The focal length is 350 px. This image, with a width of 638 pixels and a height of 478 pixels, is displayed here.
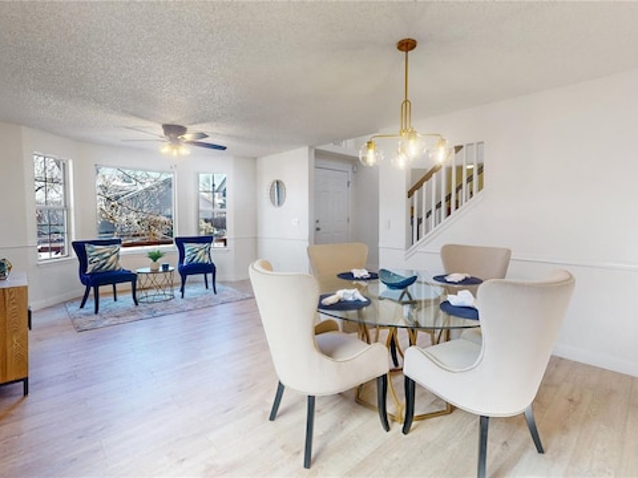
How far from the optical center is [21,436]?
2.04 meters

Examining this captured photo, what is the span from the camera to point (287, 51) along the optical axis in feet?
7.54

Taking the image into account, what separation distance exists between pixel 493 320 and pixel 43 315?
499 cm

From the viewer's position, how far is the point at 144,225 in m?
5.95

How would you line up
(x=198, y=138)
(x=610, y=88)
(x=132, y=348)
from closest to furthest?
(x=610, y=88), (x=132, y=348), (x=198, y=138)

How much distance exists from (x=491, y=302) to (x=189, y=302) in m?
4.34

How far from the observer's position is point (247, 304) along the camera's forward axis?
474 centimetres

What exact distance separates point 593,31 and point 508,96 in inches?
43.0

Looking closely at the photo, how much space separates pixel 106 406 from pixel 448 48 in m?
3.18

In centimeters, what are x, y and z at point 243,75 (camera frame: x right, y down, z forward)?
(-57, -127, 272)

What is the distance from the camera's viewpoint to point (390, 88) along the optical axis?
9.58ft

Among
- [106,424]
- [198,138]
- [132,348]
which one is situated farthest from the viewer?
[198,138]

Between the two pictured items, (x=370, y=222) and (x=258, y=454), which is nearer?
(x=258, y=454)

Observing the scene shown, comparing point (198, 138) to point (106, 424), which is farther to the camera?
point (198, 138)

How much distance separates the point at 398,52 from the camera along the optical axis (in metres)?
2.27

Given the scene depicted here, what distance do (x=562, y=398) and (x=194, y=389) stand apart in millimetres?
2503

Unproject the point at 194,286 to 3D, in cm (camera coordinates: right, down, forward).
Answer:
(-204, 79, 594)

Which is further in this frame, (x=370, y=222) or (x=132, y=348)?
(x=370, y=222)

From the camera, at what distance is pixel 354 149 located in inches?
257

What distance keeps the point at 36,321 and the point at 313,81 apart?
3993 mm

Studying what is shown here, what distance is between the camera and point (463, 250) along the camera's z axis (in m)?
2.92

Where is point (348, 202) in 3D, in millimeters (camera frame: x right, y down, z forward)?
(629, -739, 6945)

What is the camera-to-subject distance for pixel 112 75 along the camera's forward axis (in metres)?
2.75
